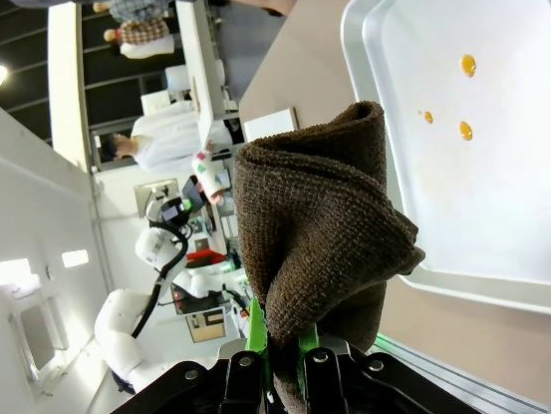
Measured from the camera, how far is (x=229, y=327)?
3.318 meters

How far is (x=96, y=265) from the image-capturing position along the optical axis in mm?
4938

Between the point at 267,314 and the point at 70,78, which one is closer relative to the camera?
the point at 267,314

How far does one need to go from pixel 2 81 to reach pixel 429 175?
17.407ft

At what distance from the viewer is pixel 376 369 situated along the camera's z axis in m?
0.094

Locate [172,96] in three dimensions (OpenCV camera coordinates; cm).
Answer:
(-152.1, -164.8, 509.8)

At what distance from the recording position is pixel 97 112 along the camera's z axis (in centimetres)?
551.1

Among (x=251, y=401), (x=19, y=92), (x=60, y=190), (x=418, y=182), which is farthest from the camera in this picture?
(x=19, y=92)

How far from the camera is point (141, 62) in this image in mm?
5651

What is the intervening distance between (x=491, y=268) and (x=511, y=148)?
0.121 metres

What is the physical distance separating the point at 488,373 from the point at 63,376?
11.200ft

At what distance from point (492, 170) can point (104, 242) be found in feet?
20.277

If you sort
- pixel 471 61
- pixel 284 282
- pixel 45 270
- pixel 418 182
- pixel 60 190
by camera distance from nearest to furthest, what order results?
pixel 284 282 < pixel 471 61 < pixel 418 182 < pixel 45 270 < pixel 60 190

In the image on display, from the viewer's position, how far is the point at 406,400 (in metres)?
0.081

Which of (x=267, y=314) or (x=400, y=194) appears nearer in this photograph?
(x=267, y=314)

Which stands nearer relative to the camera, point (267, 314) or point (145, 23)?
point (267, 314)

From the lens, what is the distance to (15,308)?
7.258ft

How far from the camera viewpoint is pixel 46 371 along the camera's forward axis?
7.700 feet

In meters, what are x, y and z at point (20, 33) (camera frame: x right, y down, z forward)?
(-4.259, -2.923, 4.511)

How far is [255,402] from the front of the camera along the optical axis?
84mm

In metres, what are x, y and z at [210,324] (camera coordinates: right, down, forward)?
(-0.581, 1.058, 3.125)

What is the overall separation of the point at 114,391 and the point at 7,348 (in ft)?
6.816

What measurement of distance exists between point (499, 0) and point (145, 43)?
5.146 metres
